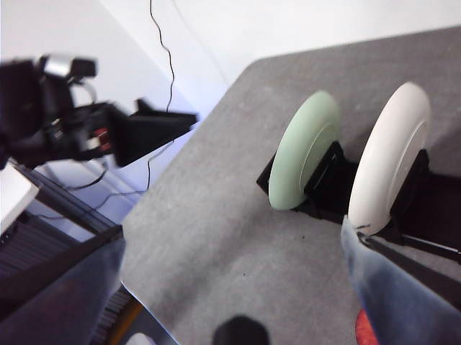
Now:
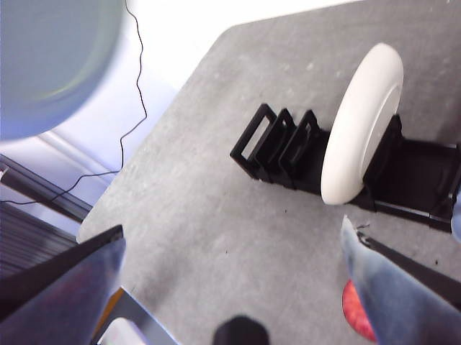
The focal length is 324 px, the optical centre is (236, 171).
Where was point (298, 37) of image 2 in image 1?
[320, 71]
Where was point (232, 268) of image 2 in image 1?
[249, 290]
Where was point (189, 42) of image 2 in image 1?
[216, 72]
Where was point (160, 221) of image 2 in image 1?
[181, 241]
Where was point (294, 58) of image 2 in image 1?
[316, 91]
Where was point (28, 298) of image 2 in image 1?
on the gripper
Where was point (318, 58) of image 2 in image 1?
[339, 91]
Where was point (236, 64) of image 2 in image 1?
[260, 94]
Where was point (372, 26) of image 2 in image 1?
[392, 63]
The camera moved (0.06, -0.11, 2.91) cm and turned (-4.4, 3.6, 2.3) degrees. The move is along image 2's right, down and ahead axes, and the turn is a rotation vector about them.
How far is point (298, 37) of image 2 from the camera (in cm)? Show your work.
In image 1: (320, 71)
Lens distortion: small
Without the rotation = (320, 71) rotated by (4.4, -3.6, -2.3) degrees = (296, 42)
Shift in y = 42 - 37 = 5 px, too small to triangulate
Depth by eye: about 78.0 cm
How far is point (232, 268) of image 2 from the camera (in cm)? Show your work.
In image 1: (249, 290)
Lens distortion: small
Without the rotation = (249, 290) rotated by (4.4, -3.6, -2.3) degrees = (233, 262)
Shift in y = 262 - 268 = -6 px, too small to triangulate
Depth by eye: about 51.3 cm
